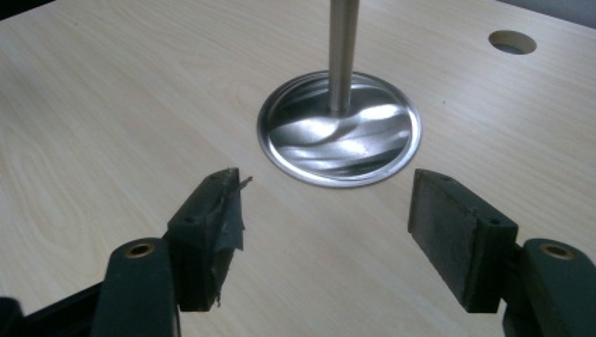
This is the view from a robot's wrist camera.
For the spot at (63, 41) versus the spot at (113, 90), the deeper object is the spot at (63, 41).
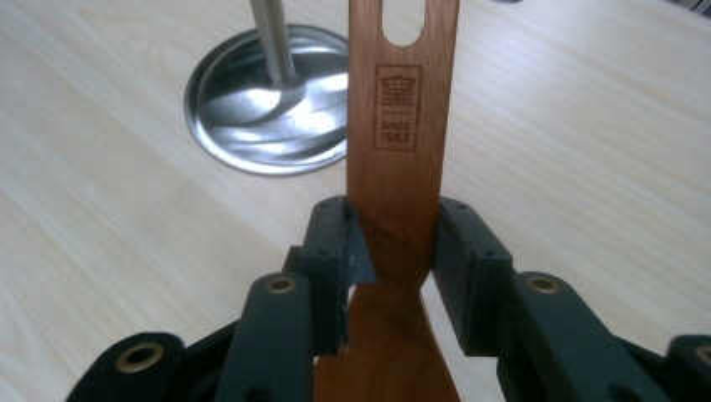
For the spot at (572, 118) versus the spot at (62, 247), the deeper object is the spot at (572, 118).
